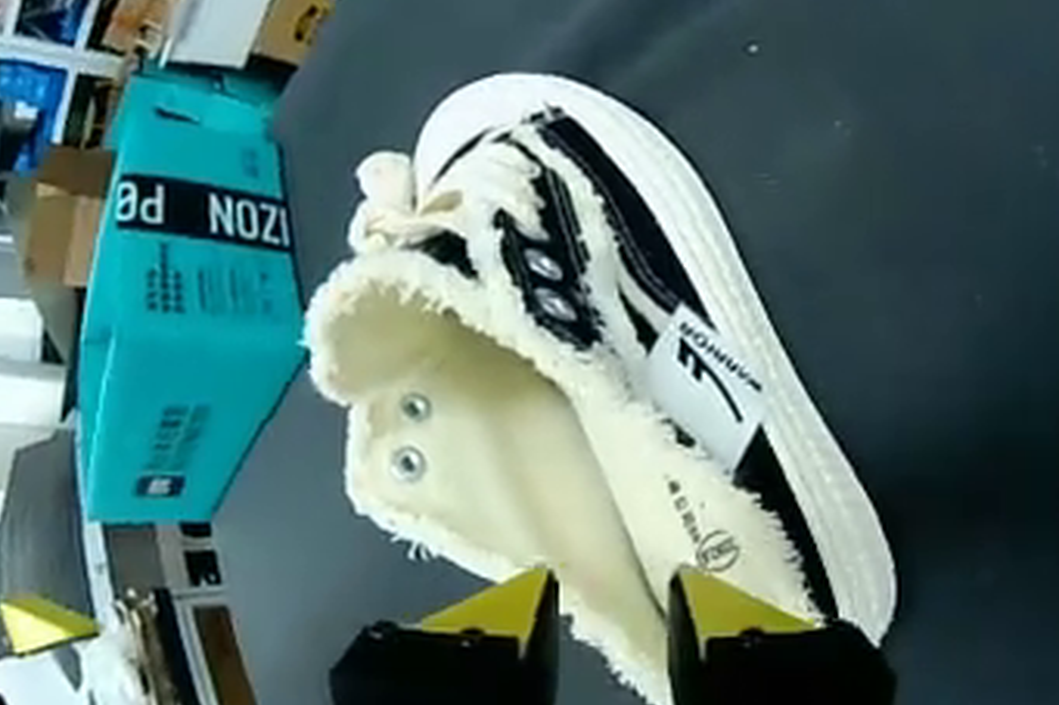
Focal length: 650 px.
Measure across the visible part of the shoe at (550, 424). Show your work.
True size ~ 13.0 cm
Edge pixels: (371, 518), (762, 314)
Apparent size = sqrt((762 - 371)**2 + (518 - 314)**2) = 441 px
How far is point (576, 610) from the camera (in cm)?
17.2
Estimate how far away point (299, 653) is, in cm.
42.8
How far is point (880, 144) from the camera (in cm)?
18.7
